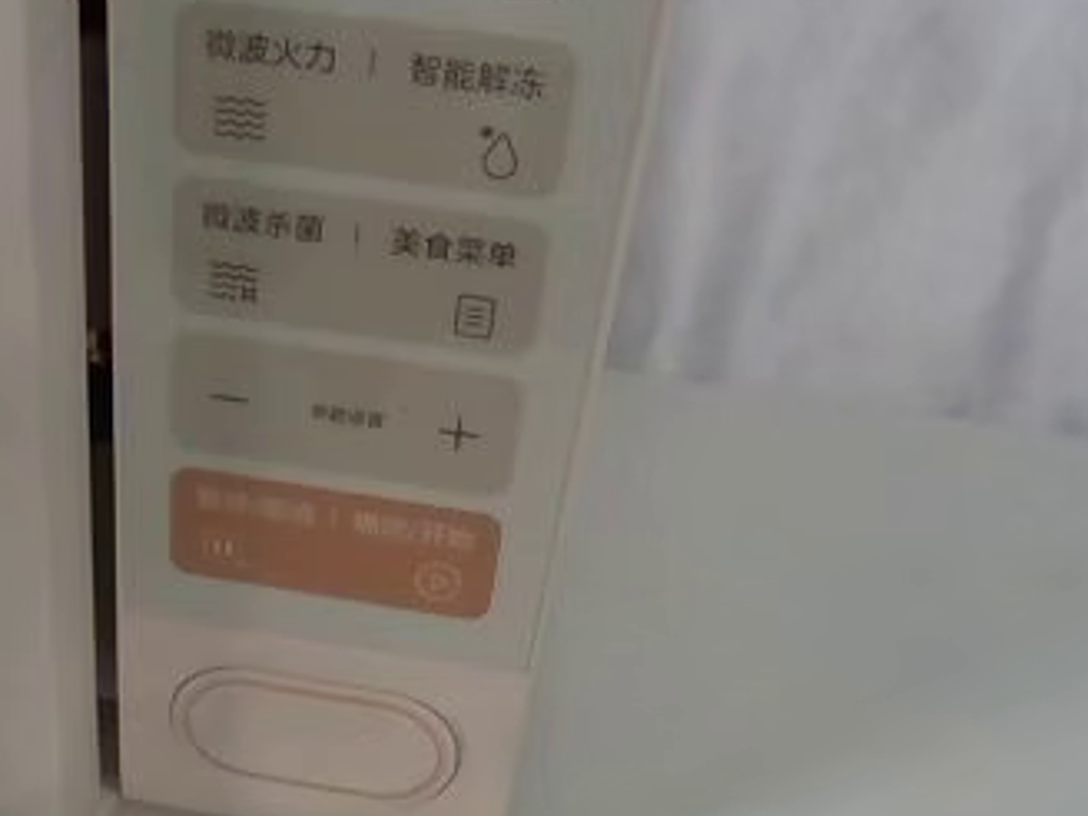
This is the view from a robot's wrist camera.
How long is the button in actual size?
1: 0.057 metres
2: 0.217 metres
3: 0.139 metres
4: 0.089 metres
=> 1
